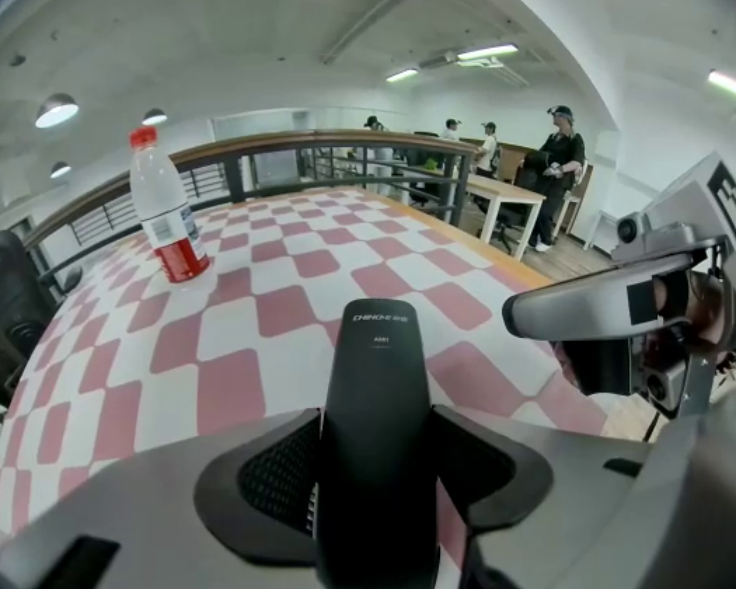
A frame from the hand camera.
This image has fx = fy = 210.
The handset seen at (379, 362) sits 0.114 meters from the camera.
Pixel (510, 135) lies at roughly 3.169 meters from the camera.
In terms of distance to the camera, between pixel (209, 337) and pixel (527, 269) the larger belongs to pixel (527, 269).
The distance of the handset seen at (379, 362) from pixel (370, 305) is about 0.039 meters.
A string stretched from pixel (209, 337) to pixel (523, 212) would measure 2.472 meters.
